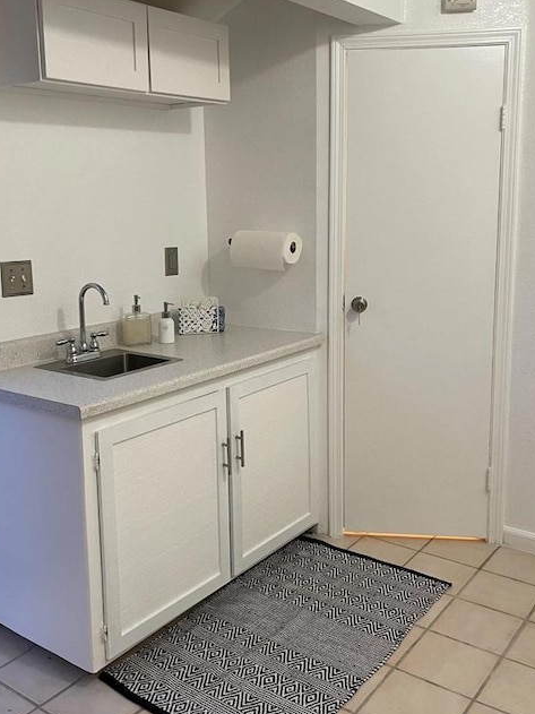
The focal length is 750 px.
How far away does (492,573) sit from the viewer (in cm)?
284

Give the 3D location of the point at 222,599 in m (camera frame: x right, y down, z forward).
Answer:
(-0.16, 0.84, 2.67)

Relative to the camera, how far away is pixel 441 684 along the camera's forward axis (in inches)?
87.8

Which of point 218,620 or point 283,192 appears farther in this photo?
point 283,192

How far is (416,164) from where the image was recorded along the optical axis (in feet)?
9.15

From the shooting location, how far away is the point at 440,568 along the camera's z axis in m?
2.87

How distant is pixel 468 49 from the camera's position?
2.67m

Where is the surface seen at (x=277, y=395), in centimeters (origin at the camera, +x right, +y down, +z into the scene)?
(4, 14, 277)

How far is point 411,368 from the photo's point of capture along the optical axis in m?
2.96

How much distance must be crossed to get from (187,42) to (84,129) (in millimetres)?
475

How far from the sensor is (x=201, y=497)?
2.46 m

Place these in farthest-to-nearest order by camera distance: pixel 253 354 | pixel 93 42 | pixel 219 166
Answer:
pixel 219 166 → pixel 253 354 → pixel 93 42

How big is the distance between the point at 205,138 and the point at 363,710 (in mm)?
2202

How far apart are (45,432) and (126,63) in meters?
1.19

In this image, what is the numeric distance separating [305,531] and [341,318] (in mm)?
890

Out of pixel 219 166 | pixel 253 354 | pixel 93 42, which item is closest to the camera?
pixel 93 42

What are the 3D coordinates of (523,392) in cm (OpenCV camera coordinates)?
(97, 13, 288)

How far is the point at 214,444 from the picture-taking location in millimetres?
2495

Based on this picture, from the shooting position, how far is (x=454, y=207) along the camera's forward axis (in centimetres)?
279

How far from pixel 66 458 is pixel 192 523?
0.53 metres

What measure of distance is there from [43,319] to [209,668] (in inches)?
48.5

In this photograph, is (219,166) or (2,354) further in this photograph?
(219,166)
